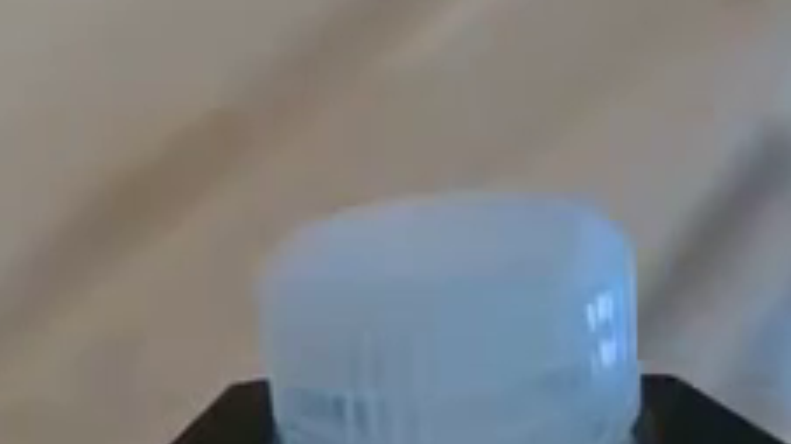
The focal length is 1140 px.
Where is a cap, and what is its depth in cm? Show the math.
Location: (453, 340)
Edge pixels: (271, 382), (635, 330)
Span in pixels = √((635 − 271)² + (382 − 330)²) = 368 px
True span ≈ 2.8 cm
Distance = focal length × true span ÷ span in pixels = 1140 × 2.8 ÷ 368 = 8.7 cm
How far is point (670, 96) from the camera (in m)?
0.252
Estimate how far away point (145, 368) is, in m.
0.167
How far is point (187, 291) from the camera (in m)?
0.170
